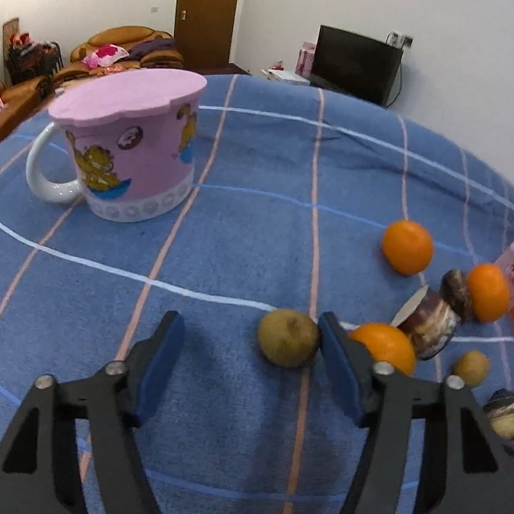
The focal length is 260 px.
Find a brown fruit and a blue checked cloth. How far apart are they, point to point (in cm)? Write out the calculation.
Brown fruit: at (288, 337), depth ≈ 10.4 cm
Blue checked cloth: at (215, 258), depth ≈ 15.0 cm
Gap in the image plane ≈ 4.8 cm
Depth gap = 15.0 - 10.4 = 4.6 cm
Distance = √(gap in the image plane² + depth gap²) = √(4.8² + 4.6²) = 6.6 cm
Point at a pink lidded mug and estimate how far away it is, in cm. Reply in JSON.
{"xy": [129, 155], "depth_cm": 12.3}
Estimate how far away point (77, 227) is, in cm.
15.1
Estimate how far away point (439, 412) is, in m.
0.051
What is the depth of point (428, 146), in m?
0.212
